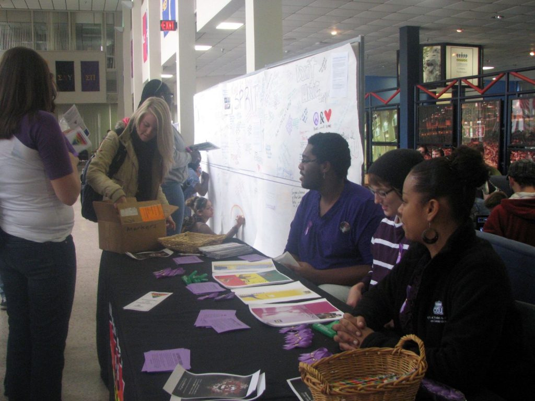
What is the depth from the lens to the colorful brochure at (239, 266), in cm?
212.1
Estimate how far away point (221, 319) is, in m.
1.475
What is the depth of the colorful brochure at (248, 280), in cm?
191.2
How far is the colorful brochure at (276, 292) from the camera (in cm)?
172.0
